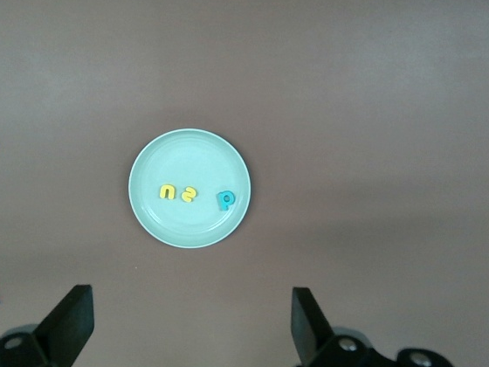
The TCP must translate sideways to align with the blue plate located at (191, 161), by 29 mm to the left.
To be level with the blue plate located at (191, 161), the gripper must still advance 406 mm.
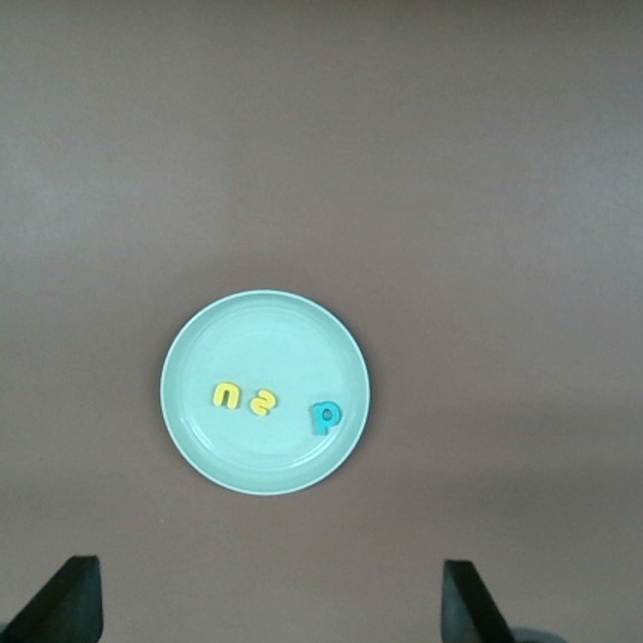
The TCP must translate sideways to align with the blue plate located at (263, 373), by 37 mm to the left.
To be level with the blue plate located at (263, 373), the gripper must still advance 409 mm.
